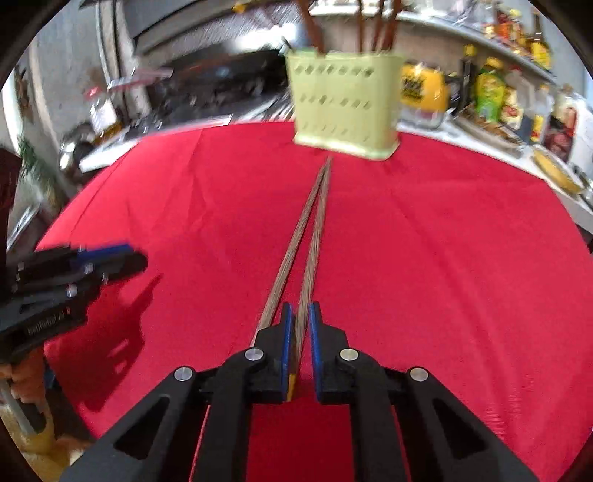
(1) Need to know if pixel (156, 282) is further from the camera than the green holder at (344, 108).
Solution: no
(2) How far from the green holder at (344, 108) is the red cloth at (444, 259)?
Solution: 7.8 in
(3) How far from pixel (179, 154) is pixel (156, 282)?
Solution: 10.9 in
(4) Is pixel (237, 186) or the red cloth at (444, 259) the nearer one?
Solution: the red cloth at (444, 259)
